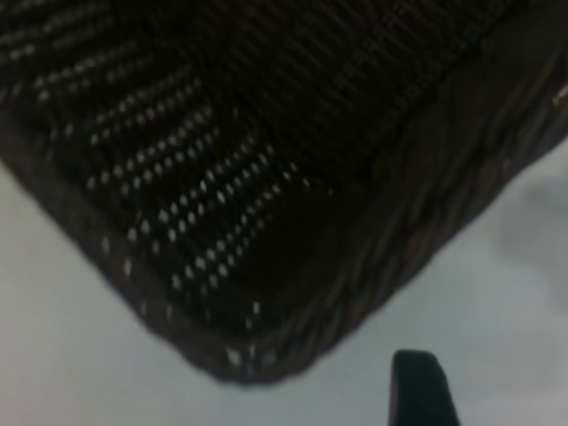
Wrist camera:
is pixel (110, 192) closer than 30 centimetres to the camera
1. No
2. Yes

2. Yes

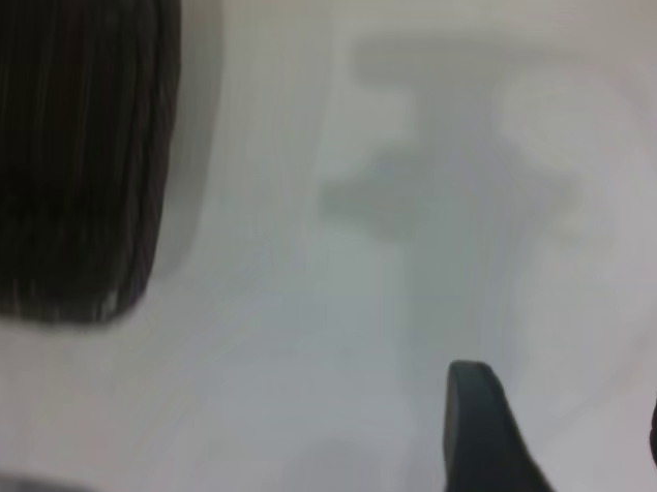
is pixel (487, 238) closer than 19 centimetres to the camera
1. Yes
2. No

2. No

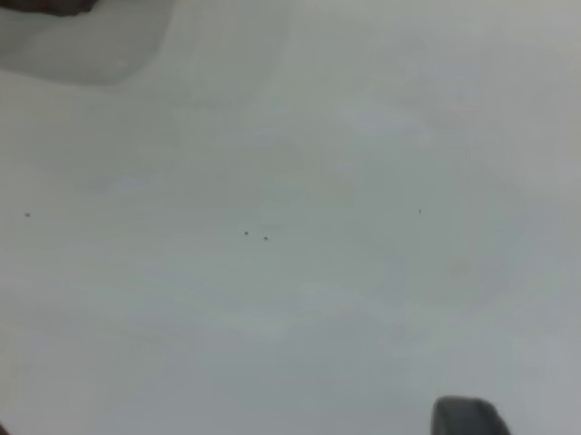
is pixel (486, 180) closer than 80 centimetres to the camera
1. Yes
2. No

1. Yes

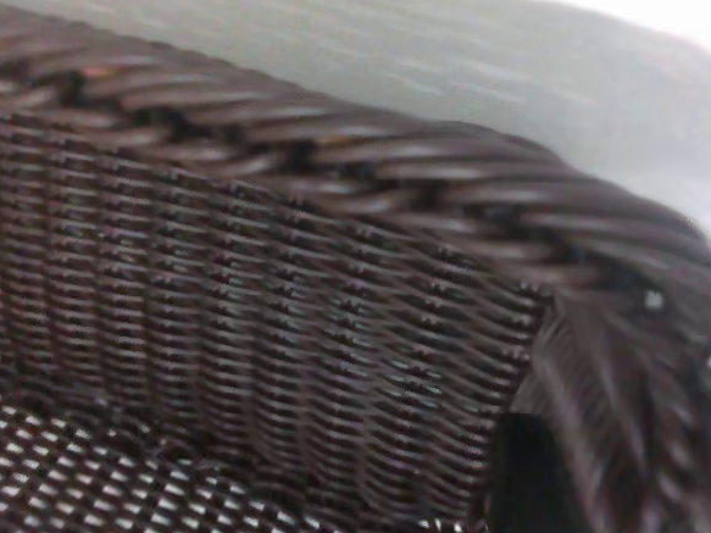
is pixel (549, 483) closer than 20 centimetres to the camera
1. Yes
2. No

1. Yes

